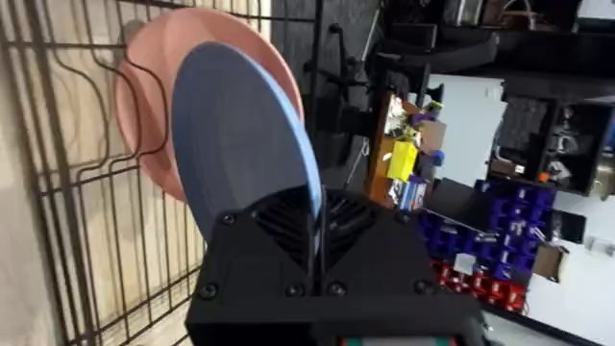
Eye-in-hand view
range to pixel (100, 317) = 36cm
range to pixel (594, 143) = 384cm
range to the pink plate at (155, 115) = 32cm
